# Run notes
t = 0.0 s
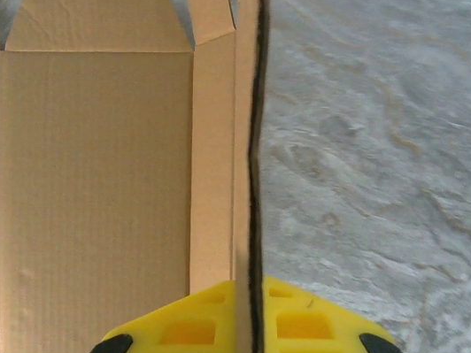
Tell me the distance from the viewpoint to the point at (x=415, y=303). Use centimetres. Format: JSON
{"answer_cm": 29.1}
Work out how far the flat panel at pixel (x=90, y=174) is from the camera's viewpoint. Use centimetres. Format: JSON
{"answer_cm": 27.4}
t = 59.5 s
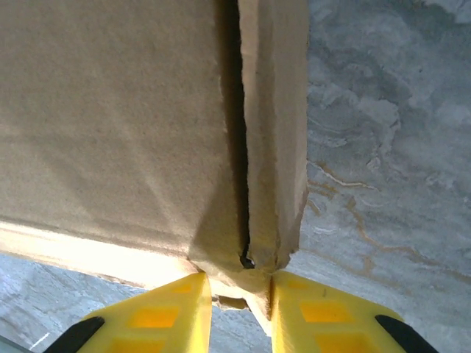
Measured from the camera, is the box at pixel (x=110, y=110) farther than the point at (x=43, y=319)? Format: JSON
{"answer": false}
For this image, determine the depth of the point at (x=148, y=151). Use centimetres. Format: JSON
{"answer_cm": 7.6}
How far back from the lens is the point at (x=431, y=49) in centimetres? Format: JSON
{"answer_cm": 7.9}
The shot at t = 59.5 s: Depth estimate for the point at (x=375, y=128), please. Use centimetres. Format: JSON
{"answer_cm": 9.2}
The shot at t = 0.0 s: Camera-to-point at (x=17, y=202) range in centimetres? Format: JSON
{"answer_cm": 27.7}
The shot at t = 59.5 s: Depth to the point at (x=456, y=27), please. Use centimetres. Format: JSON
{"answer_cm": 7.5}
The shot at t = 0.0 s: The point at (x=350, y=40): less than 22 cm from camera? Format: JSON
{"answer": false}
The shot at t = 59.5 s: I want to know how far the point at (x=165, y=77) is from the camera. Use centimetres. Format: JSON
{"answer_cm": 6.6}
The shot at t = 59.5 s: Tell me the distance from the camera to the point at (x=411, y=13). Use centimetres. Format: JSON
{"answer_cm": 7.8}
